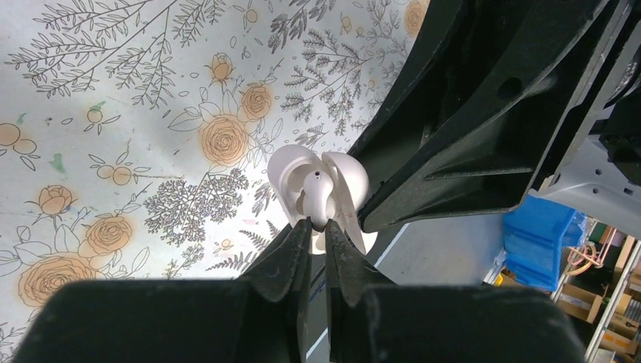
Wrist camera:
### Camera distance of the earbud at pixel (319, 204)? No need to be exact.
Depth: 0.14 metres.

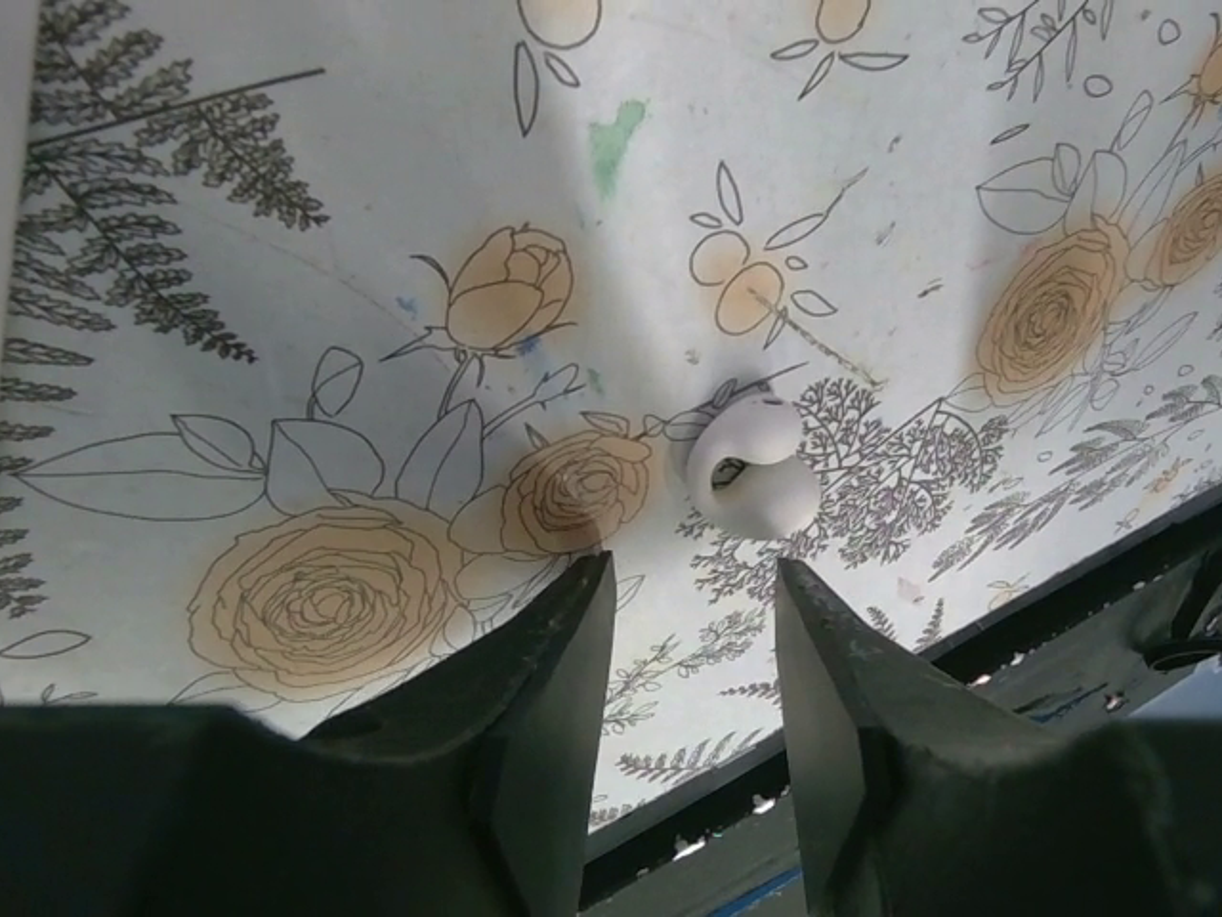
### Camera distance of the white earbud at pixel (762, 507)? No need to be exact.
Depth: 0.15 metres.

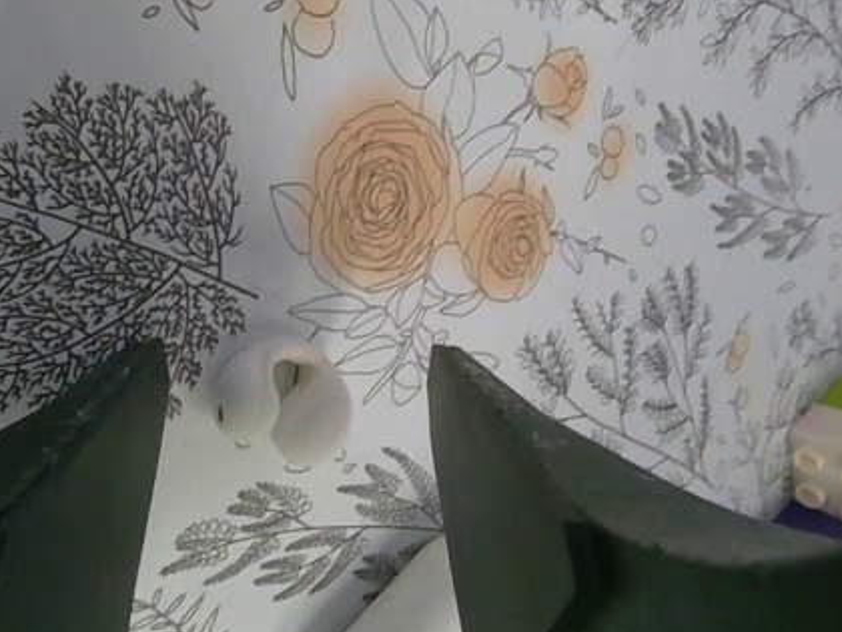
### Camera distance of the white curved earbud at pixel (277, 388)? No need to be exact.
Depth: 0.17 metres.

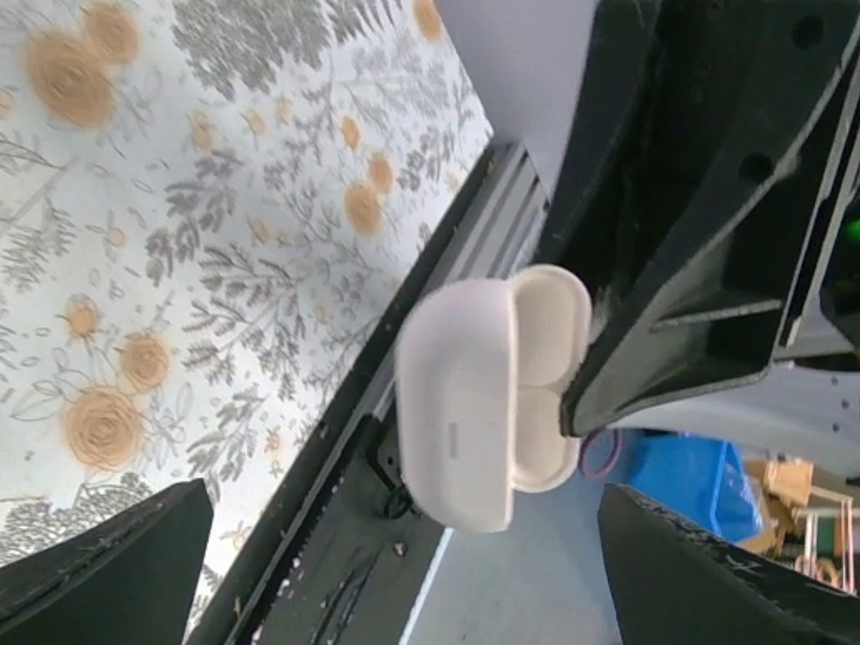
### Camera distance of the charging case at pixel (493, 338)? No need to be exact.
Depth: 0.16 metres.

